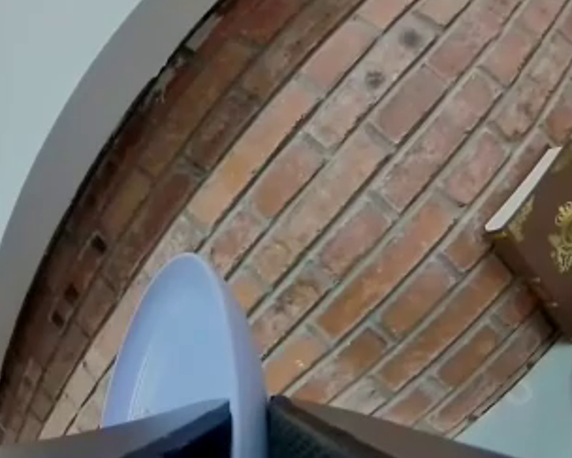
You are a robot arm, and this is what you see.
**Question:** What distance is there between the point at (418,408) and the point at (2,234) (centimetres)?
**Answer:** 61.0 cm.

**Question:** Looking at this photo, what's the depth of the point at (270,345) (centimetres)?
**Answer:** 36.8 cm.

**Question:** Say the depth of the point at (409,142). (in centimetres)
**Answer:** 34.1 cm.

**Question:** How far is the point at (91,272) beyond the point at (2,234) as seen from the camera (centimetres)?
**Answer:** 13.9 cm.

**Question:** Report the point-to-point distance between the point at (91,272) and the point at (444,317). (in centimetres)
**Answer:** 53.5 cm.

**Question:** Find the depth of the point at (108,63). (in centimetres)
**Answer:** 25.9 cm.

